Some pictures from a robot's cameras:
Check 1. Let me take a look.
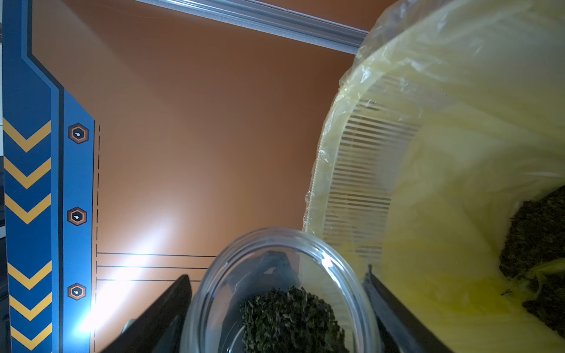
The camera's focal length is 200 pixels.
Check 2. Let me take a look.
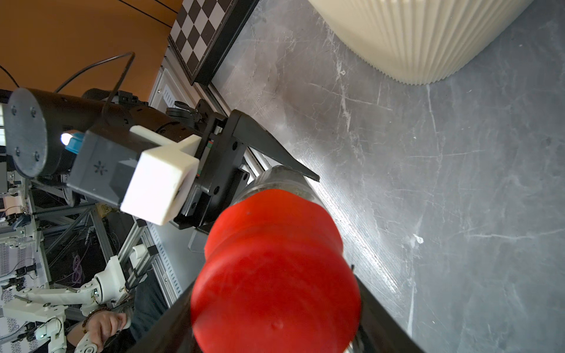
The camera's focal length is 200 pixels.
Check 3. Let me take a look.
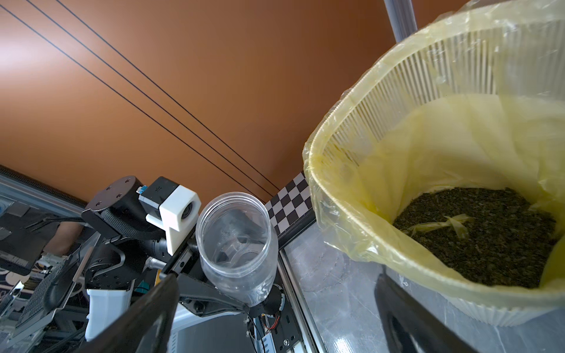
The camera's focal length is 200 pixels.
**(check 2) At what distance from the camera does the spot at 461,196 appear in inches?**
9.5

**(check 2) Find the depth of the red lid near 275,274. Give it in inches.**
2.4

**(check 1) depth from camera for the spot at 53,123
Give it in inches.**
18.9

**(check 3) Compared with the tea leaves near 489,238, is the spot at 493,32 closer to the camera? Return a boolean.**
True

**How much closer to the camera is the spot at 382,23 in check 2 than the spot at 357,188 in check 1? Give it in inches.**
3.4

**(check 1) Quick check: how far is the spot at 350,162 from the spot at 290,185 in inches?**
14.9

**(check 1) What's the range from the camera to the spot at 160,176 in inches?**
21.1

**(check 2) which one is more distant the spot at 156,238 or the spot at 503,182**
spot at 156,238

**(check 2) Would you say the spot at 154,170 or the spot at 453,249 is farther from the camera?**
spot at 453,249

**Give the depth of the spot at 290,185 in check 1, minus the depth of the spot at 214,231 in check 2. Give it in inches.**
20.3

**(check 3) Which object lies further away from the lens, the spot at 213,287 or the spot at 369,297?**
spot at 369,297

